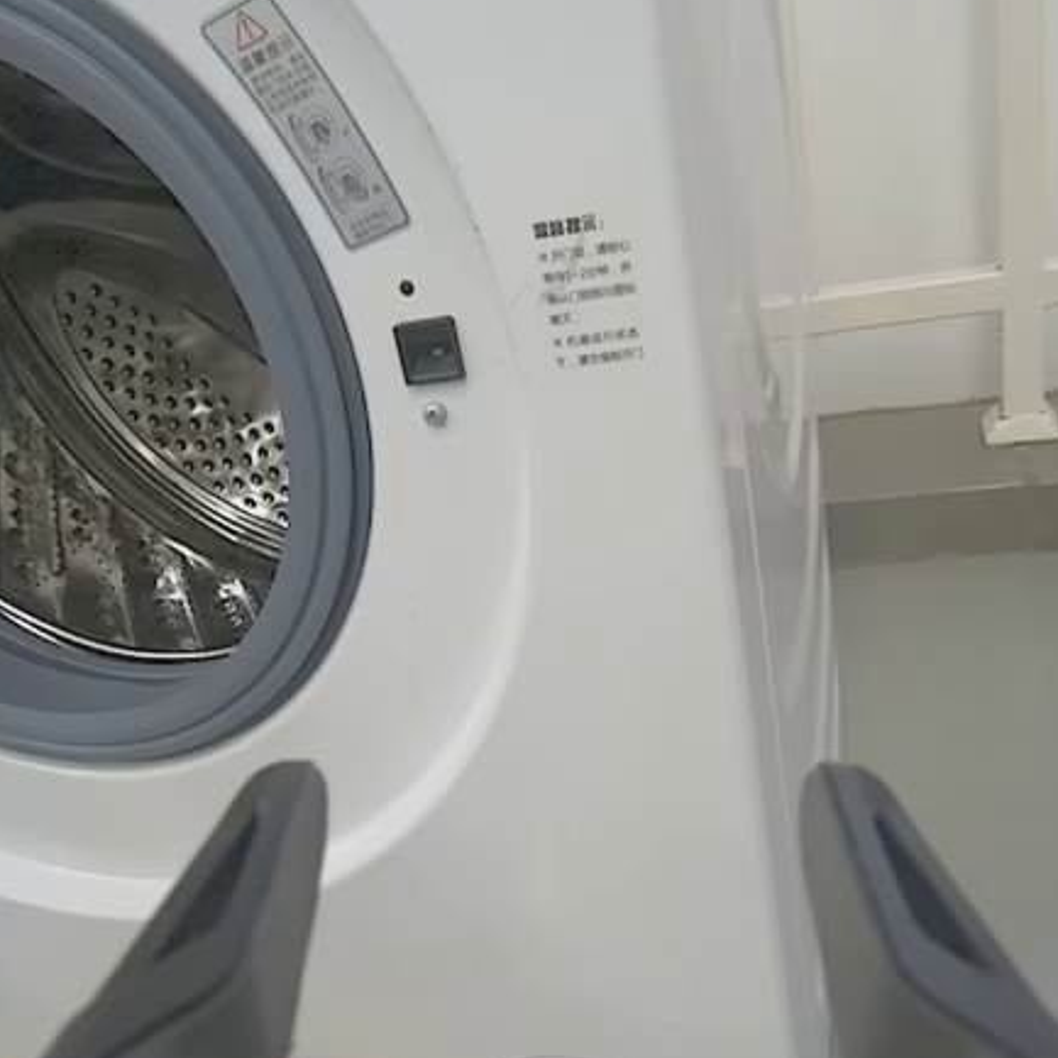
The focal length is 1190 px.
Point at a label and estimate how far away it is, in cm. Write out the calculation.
Pixel: (269, 59)
Endpoints: (234, 7), (386, 235)
Size in the image = √((386 − 234)² + (235 − 7)²) = 274 px
True size ≈ 7.7 cm
Depth = focal length × true size ÷ size in the image = 1190 × 7.7 ÷ 274 = 33.4 cm
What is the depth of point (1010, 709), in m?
0.870
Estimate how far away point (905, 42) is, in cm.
94.4
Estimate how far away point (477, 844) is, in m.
0.461
